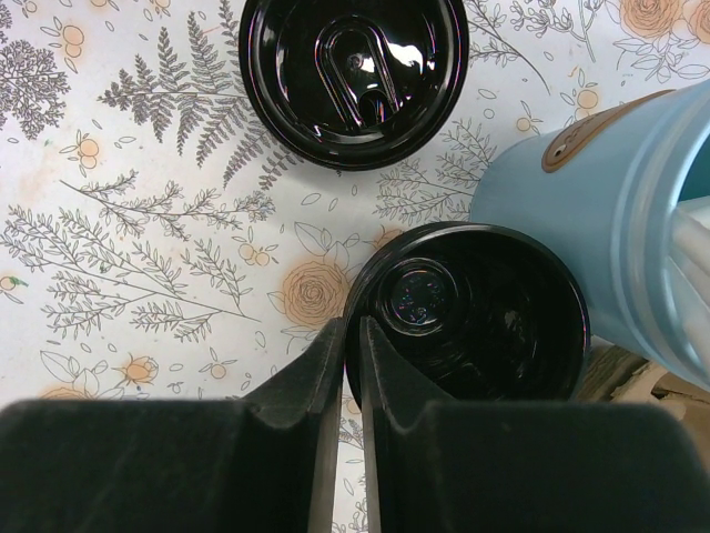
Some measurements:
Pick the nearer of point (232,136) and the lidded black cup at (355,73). The lidded black cup at (355,73)
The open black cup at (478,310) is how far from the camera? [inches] 8.0 inches
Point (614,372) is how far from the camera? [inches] 8.9 inches
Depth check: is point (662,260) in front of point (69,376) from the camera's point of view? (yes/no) Yes
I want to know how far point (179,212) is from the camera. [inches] 10.0 inches
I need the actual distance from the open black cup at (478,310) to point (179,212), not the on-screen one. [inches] 7.0 inches
